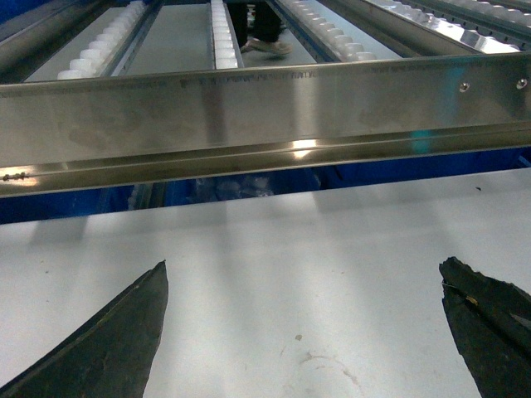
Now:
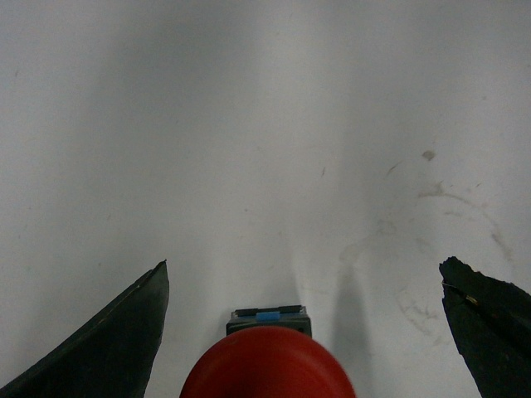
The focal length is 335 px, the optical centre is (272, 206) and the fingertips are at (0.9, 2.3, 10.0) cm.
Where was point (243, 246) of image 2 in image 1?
out of view
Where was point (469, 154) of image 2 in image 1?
[318, 329]
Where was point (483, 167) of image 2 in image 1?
[327, 334]
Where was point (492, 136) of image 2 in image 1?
[327, 315]
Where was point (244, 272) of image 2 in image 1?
out of view
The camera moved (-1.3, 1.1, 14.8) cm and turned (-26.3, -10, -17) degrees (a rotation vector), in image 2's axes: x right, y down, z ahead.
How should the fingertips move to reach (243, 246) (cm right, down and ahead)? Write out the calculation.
Match in image 1: out of view, so can't triangulate
Depth ≈ 14.6 cm
Right of the camera = (x - centre x) · depth / focal length = (243 - 272) · 14.6 / 335 = -1.3 cm
Down from the camera = (y - centre y) · depth / focal length = (246 - 206) · 14.6 / 335 = 1.7 cm
From the fingertips = (right, down, depth) - fingertips = (-1.3, 1.7, 14.6) - (0.9, 2.3, 10.0) = (-2.2, -0.6, 4.6) cm
Between the fingers? no
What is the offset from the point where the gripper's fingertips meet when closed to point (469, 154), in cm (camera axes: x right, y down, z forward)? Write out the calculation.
Match in image 1: (318, 329)
Lens distortion: small
With the camera's turn undone = (318, 329) rotated by (26.3, 10, 17) degrees = (360, 189)
Parallax in x = 360 - 469 = -109 px
Pixels from centre = 360 - 272 = 88 px
Depth = (focal length · move right - pixels from centre · move ahead) / parallax = (335 · (-1.3) - 88 · 14.8) / (-109) = (-435.5 - 1302.4) / (-109) = -1737.9 / (-109) = 15.9 cm
Right of the camera = (x - centre x) · depth / focal length = (469 - 272) · 15.9 / 335 = 9.4 cm
Down from the camera = (y - centre y) · depth / focal length = (154 - 206) · 15.9 / 335 = -2.5 cm
From the fingertips = (right, down, depth) - fingertips = (9.4, -2.5, 15.9) - (0.9, 2.3, 10.0) = (8.5, -4.8, 5.9) cm
Between the fingers? no
